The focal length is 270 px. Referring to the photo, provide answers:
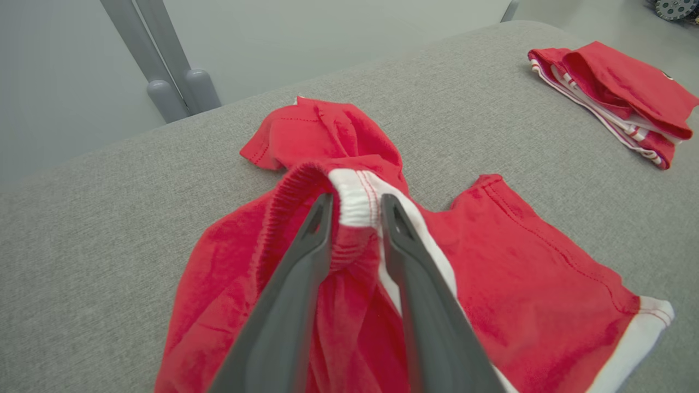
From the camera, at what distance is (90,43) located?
14.18 inches

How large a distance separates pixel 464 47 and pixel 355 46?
327 mm

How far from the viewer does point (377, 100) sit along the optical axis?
0.880 ft

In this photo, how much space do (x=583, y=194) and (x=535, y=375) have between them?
0.524 feet

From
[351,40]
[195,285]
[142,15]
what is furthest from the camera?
[351,40]

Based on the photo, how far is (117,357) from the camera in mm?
131

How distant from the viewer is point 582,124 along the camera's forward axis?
274mm

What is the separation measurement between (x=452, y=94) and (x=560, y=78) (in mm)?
138

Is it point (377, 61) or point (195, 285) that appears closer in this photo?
point (195, 285)

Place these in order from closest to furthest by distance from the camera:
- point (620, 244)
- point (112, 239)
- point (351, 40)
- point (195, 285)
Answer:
1. point (195, 285)
2. point (112, 239)
3. point (620, 244)
4. point (351, 40)

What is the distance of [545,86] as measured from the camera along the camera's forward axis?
0.309m

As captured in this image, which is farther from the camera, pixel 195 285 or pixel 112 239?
pixel 112 239

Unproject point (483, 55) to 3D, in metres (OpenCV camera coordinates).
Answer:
(0.170, -0.169, 0.340)

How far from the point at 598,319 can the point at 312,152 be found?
20.7cm

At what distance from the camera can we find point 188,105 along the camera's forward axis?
509mm

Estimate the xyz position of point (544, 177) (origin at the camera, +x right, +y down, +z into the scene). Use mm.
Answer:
(165, -8, 226)

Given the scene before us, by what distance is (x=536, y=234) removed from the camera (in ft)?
0.616

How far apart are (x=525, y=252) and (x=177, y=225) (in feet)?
0.770

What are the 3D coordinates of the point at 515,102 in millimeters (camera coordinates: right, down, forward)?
(175, -91, 283)

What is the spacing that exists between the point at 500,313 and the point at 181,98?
580 mm

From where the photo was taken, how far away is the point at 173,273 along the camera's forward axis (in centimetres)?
15.6

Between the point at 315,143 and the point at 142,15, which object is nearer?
the point at 315,143

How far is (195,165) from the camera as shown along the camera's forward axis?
0.205 meters
